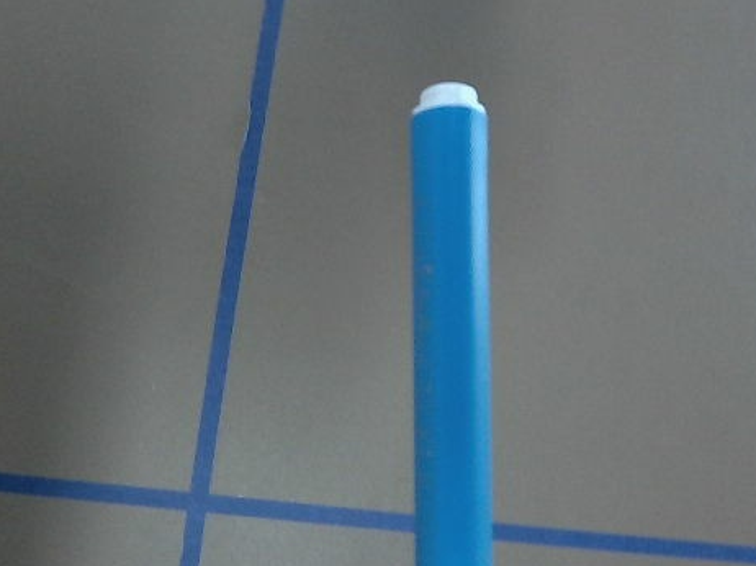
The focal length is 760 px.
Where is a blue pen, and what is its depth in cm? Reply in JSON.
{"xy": [450, 144], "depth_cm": 13.9}
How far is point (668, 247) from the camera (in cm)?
43.6
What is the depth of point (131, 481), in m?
0.41
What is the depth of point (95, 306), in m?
0.41
